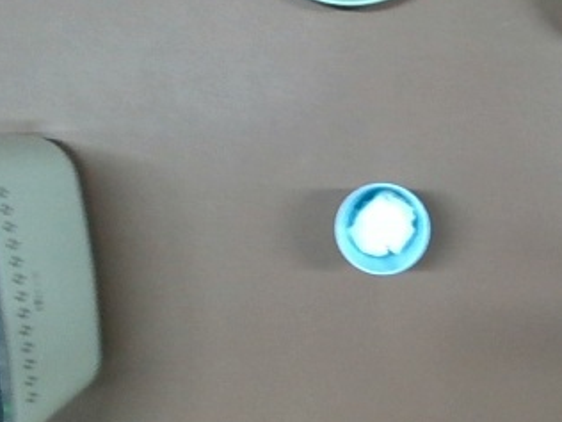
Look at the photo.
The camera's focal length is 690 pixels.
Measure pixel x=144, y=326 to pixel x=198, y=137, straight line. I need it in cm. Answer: 19.1 cm.
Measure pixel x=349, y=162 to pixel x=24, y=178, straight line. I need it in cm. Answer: 27.7 cm.
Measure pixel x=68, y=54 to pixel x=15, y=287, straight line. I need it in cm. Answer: 23.9 cm.
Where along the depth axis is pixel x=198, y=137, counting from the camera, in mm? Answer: 672 mm.
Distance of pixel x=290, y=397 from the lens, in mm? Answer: 685 mm.
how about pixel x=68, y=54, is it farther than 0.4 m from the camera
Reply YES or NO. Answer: YES.
